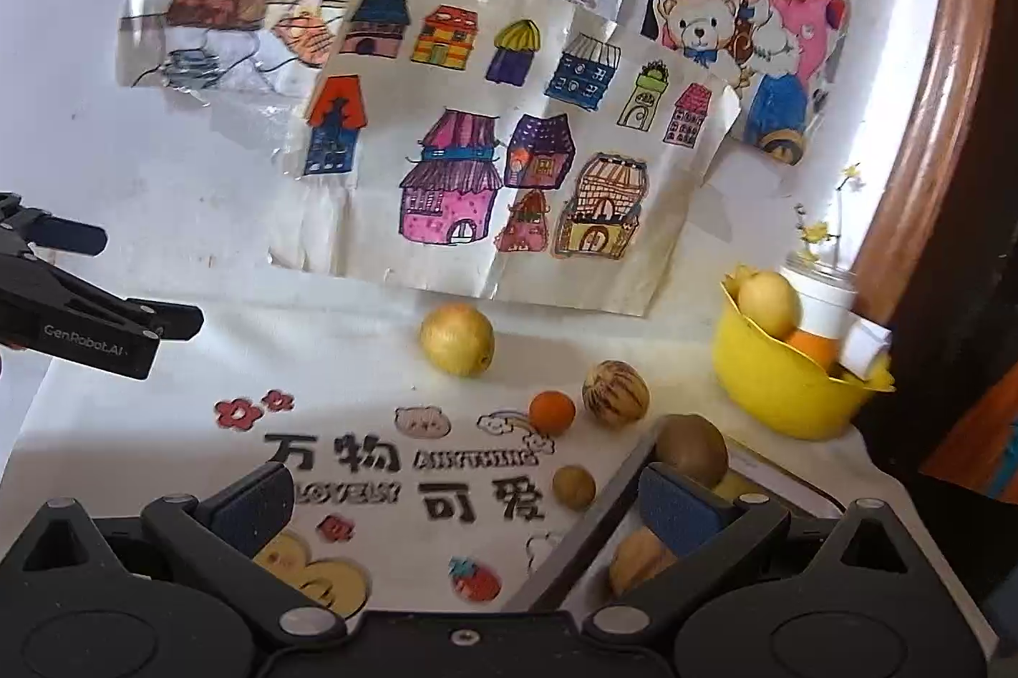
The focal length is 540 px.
(1) If a line-scan sensor read this frame column by column starting from the left edge, which would it capture first, the yellow fruit near x=457, y=337 or the striped melon?
(A) the yellow fruit (B) the striped melon
Solution: (A) the yellow fruit
(2) Which side of the yellow fruit near x=457, y=337, right or left in the camera view, faces away from the striped melon?
(A) right (B) left
Solution: (B) left
